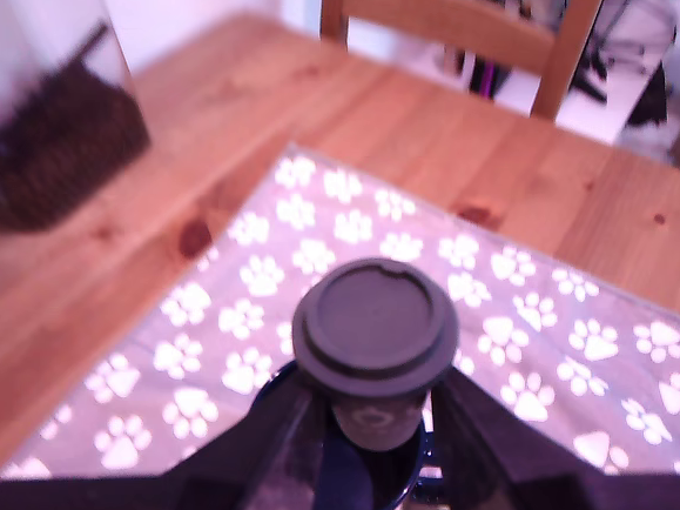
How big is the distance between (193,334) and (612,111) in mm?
1178

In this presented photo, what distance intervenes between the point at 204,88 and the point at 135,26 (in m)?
0.11

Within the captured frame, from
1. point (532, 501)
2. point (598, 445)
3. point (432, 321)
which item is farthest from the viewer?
point (598, 445)

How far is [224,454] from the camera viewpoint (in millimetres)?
88

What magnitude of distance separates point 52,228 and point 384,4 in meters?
0.47

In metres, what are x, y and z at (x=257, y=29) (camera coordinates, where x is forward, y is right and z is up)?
(0.663, -0.102, 0.279)

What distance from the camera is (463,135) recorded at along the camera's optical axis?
52.4cm

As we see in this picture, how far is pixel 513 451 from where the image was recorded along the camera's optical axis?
84mm

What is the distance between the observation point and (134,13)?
1.943 feet

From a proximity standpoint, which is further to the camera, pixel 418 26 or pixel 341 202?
pixel 418 26

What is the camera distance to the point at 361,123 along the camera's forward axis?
53.9 centimetres

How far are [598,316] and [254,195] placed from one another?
284 millimetres

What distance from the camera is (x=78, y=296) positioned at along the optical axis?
0.41m

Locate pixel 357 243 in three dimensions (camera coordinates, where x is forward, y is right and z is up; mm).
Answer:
(432, 14, 9)

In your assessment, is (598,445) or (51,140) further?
(51,140)

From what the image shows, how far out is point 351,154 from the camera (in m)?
0.51

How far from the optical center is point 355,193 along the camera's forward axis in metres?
0.46

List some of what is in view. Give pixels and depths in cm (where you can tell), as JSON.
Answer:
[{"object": "coffee cup", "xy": [328, 485]}, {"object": "wooden chair", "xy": [468, 17], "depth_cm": 62.9}, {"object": "dark coffee capsule", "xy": [374, 336], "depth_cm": 10.1}]
